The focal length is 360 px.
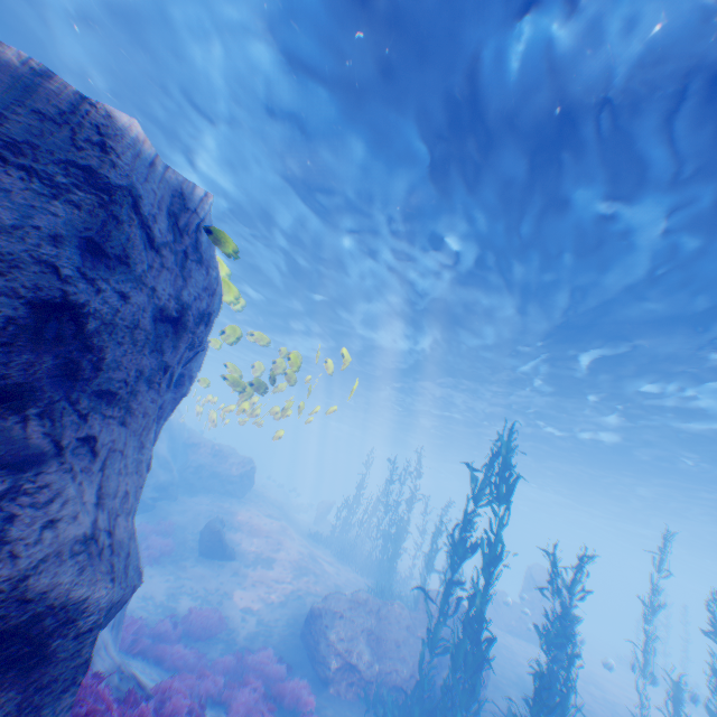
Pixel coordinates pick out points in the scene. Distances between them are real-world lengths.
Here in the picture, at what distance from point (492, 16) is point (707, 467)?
83.3ft

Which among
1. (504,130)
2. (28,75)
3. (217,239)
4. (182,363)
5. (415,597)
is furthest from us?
(415,597)

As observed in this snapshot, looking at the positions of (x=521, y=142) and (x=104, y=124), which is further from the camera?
(x=521, y=142)

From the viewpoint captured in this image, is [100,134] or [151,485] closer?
[100,134]

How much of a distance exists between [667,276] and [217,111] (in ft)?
47.5

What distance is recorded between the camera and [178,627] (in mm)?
11461

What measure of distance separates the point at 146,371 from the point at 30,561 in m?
2.27

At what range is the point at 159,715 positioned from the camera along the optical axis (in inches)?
207

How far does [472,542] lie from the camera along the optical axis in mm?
10836

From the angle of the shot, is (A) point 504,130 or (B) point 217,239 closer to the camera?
(B) point 217,239

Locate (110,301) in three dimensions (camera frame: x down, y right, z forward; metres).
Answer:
(-0.62, -2.73, 3.94)

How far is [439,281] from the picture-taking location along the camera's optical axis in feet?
48.1

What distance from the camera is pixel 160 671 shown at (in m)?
9.59

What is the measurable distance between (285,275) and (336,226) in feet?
19.8

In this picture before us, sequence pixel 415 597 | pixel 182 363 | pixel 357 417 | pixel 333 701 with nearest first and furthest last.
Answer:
pixel 182 363, pixel 333 701, pixel 415 597, pixel 357 417

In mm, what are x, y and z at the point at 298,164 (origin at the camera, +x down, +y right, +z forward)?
(-6489, -2001, 11969)

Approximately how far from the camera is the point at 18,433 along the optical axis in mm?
3295

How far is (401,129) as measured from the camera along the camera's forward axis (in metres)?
9.53

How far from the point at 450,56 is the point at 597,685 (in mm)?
28312

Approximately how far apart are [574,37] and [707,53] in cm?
219

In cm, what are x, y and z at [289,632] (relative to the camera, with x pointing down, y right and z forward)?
(1017, -256, 1330)

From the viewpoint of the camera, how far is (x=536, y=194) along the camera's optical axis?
9.71 metres

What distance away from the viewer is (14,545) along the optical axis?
3.10m
